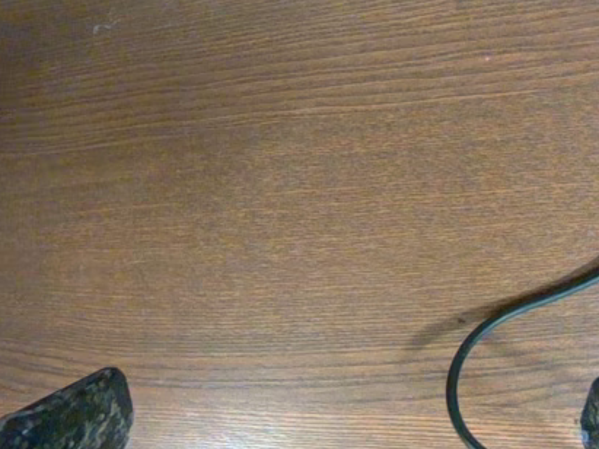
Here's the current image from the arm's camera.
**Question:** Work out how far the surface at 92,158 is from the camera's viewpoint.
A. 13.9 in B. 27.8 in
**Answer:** A.

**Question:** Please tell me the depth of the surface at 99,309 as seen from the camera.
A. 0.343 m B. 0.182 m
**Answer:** A.

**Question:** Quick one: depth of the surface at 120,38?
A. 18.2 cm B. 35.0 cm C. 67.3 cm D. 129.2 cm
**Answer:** B.

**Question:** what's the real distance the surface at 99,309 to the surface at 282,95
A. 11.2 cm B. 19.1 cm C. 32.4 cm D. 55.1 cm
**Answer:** B.

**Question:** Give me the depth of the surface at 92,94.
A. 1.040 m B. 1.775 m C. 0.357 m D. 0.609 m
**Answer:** C.

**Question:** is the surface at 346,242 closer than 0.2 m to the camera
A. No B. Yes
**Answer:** A.

